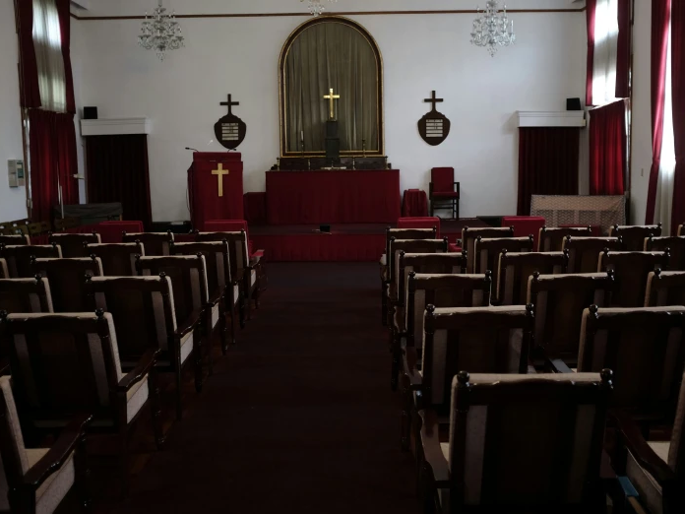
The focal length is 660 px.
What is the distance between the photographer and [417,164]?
13.2 meters

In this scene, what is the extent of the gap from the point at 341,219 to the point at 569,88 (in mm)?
5314

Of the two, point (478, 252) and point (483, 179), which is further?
point (483, 179)

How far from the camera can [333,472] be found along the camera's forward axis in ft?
10.4

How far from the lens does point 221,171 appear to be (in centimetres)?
981

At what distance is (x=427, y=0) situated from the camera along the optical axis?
12728 mm

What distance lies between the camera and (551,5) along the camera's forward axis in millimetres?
12653

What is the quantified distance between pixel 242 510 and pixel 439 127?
36.4 ft

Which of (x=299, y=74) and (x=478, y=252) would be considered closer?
(x=478, y=252)

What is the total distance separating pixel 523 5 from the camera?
12.7 meters

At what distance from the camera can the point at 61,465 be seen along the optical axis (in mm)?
2265

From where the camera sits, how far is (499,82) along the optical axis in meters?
12.9

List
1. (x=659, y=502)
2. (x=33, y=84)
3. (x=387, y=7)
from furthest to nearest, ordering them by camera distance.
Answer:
(x=387, y=7) > (x=33, y=84) > (x=659, y=502)

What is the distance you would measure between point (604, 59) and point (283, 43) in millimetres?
5981

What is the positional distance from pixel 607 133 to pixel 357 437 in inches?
390

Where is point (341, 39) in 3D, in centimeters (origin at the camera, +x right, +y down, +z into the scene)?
(-3, -425, 1283)

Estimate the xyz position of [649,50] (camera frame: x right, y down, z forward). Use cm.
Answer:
(474, -319, 1001)

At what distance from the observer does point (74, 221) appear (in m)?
11.0

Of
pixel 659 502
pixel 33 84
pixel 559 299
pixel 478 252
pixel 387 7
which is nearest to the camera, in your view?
pixel 659 502

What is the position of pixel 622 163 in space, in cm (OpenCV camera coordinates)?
(480, -159, 1112)

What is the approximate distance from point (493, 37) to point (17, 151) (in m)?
7.73

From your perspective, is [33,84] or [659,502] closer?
[659,502]

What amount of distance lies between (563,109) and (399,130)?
10.8 feet
